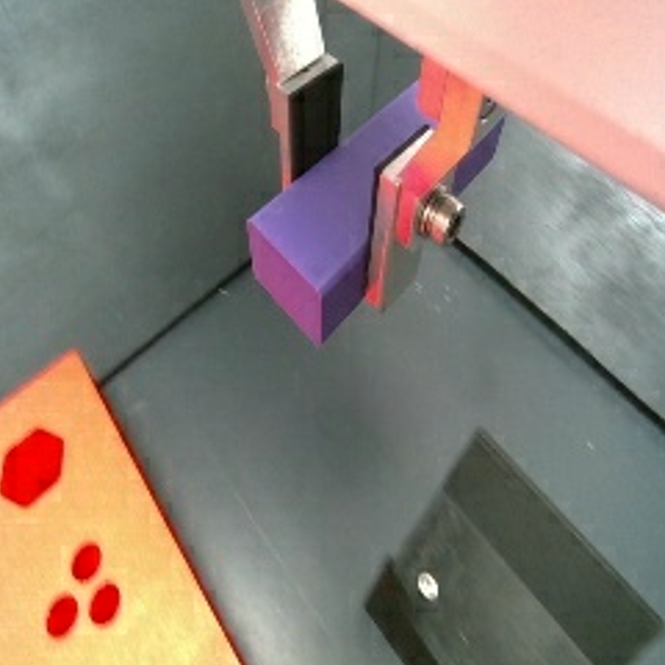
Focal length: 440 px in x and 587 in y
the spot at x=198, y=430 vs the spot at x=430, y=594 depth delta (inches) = 1.9
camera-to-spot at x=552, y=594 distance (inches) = 10.3
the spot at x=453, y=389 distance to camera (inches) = 13.1
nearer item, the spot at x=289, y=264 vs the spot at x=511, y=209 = spot at x=289, y=264
